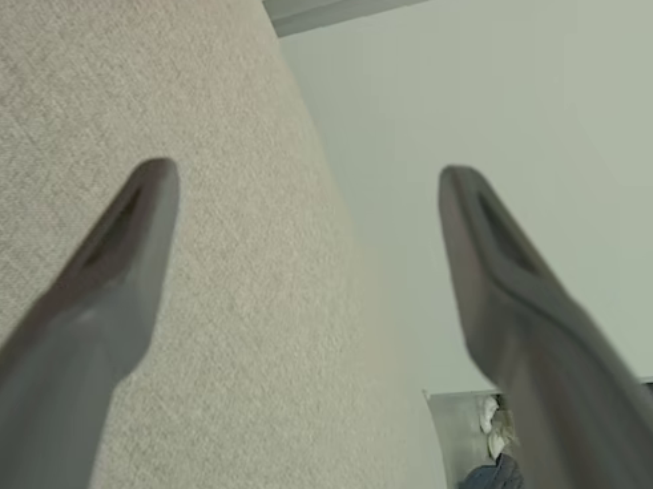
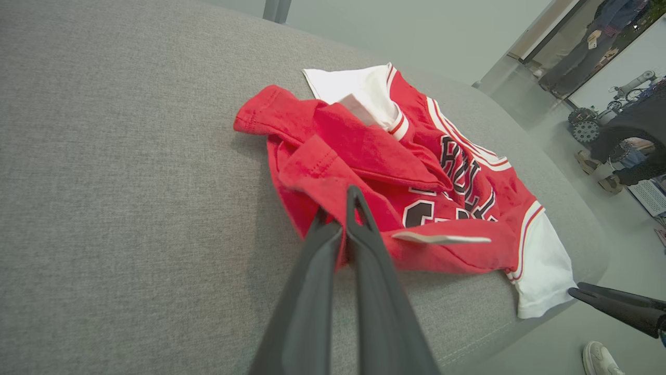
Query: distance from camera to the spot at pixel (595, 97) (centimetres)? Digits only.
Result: 268.8
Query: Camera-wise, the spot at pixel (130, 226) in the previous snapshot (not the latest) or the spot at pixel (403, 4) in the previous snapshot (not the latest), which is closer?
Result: spot at pixel (130, 226) in the previous snapshot (not the latest)
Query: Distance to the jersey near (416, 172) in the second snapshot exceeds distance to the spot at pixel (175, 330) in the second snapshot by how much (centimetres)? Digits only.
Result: 8.5
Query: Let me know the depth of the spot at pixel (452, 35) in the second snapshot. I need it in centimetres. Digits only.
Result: 85.9
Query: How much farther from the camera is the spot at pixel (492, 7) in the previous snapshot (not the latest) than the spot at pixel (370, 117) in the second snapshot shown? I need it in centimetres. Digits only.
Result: 49.9
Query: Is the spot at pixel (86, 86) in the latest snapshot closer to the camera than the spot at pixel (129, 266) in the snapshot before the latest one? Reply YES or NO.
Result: NO
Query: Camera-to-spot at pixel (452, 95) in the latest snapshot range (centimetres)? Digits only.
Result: 50.3
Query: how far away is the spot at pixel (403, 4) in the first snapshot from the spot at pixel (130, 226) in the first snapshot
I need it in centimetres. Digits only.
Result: 71.9
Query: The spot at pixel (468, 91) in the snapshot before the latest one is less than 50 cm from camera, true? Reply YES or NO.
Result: NO
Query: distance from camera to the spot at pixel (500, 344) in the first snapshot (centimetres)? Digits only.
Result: 8.3
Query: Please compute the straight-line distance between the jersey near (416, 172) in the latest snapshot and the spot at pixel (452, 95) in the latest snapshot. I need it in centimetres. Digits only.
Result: 37.3
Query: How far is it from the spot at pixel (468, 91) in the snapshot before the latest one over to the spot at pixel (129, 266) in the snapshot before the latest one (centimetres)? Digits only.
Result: 79.8
